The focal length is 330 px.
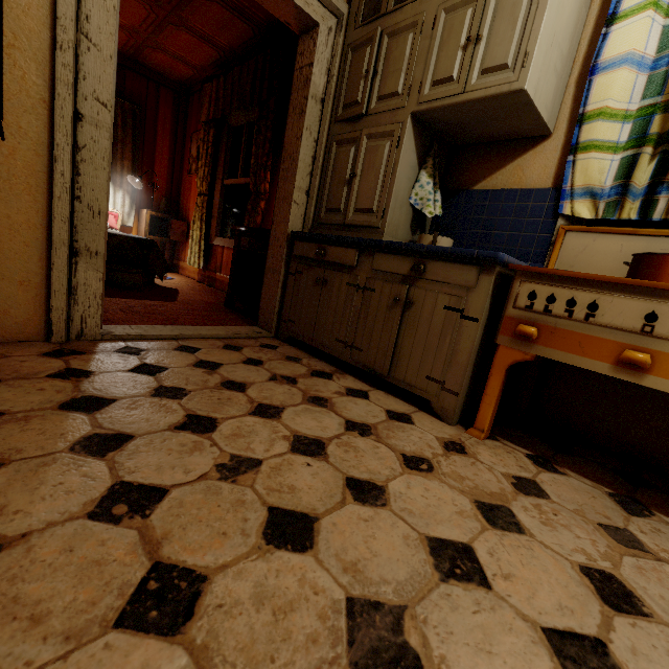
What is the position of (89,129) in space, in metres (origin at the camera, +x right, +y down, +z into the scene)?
(-1.14, -0.95, 1.55)

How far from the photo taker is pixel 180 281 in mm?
4727

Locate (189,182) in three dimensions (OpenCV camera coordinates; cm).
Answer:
(-231, -243, 535)

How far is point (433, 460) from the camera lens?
1.24 meters

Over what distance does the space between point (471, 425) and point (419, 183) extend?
4.82ft

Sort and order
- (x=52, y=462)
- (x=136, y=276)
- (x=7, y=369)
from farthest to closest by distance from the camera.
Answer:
(x=136, y=276) → (x=7, y=369) → (x=52, y=462)

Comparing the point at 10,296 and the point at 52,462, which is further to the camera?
the point at 10,296

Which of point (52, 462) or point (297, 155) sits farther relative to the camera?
point (297, 155)

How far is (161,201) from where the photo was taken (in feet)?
18.2

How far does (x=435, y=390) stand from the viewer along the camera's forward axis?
164cm

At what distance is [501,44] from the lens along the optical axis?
1559mm

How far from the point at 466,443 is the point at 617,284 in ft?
2.67

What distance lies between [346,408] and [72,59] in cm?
192

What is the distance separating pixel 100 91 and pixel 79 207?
536 mm

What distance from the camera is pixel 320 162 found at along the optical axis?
2.41 m

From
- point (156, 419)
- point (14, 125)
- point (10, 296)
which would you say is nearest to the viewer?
point (156, 419)

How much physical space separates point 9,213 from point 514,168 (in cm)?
258

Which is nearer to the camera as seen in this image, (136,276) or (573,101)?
(573,101)

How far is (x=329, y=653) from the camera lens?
0.56 meters

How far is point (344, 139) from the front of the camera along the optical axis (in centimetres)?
226

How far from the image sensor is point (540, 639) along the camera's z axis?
0.66 m

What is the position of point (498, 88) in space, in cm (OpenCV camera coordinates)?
(77, -115, 157)

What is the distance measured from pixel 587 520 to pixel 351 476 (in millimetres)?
767
